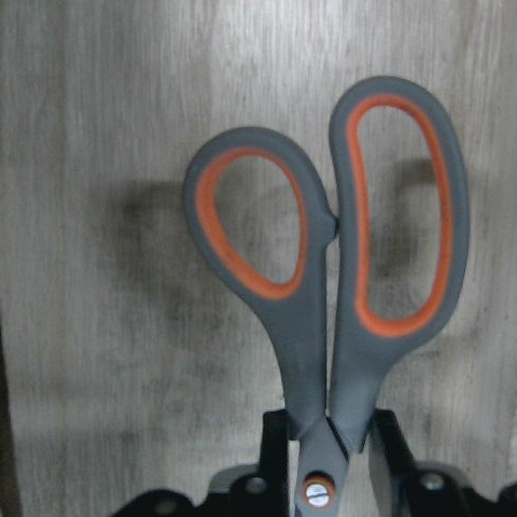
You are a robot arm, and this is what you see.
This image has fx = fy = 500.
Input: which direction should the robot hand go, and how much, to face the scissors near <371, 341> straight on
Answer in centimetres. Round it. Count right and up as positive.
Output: +1, +4
